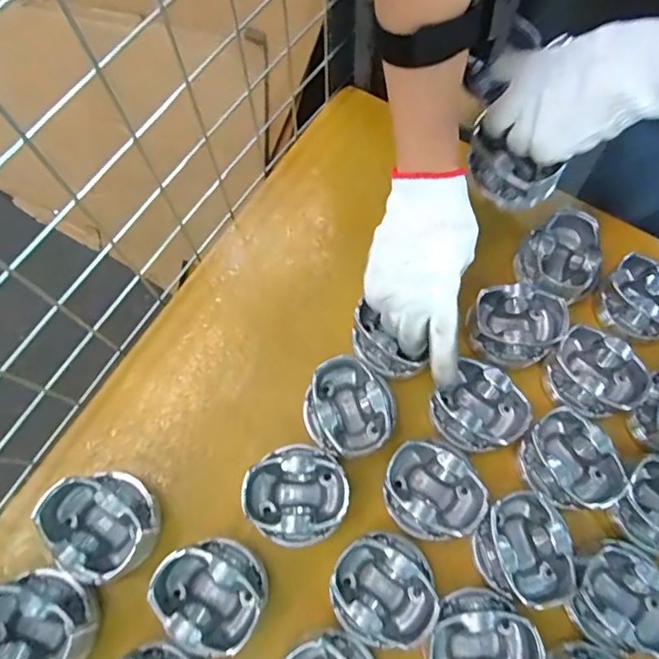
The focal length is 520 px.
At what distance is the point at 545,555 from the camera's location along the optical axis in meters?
0.412

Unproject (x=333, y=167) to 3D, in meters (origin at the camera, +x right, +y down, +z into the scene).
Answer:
(0.005, -0.176, 0.565)

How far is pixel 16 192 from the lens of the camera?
34.53 inches

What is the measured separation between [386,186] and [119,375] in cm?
33.5

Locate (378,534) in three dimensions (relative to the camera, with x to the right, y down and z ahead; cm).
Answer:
(4.0, 16.6, 42.8)

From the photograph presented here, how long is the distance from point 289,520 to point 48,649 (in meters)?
0.196

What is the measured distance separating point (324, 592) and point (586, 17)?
135.2 centimetres

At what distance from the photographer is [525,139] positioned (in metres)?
0.400

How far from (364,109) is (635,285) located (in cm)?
34.5

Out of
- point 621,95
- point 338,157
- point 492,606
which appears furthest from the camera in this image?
point 338,157

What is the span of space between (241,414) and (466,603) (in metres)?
0.258

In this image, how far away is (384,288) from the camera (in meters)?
0.410

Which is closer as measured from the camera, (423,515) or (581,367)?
(423,515)

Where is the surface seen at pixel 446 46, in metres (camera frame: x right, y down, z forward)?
(0.073, -0.177, 0.318)

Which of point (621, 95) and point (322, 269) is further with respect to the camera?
point (322, 269)

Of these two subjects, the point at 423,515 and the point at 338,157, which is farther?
the point at 338,157

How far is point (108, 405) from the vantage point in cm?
49.0

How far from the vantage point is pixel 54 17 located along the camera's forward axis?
0.674 m

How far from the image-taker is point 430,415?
45.4 centimetres

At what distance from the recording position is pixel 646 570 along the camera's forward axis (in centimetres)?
38.8

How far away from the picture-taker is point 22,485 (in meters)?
0.460

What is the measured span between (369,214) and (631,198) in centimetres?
28.5

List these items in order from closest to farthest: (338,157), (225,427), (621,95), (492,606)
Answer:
(621,95), (492,606), (225,427), (338,157)
